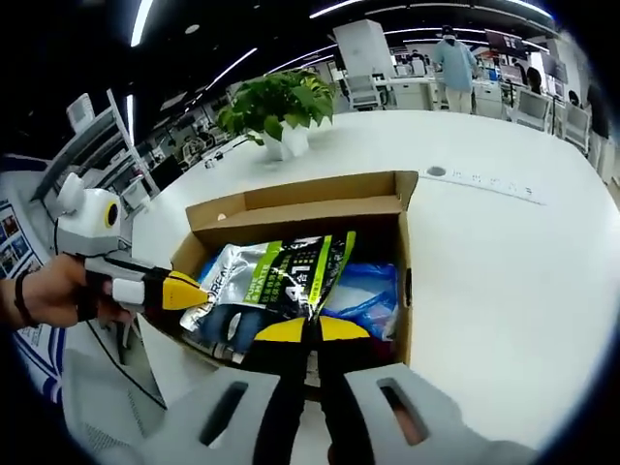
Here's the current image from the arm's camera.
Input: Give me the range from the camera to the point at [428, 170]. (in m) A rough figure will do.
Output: 0.35
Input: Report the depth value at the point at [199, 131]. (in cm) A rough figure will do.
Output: 514
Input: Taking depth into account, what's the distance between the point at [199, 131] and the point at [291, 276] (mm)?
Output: 6801
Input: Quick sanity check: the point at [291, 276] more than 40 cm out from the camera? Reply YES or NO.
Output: NO
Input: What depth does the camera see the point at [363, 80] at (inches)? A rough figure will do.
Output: 95
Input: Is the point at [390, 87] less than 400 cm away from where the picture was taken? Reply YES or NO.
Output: YES
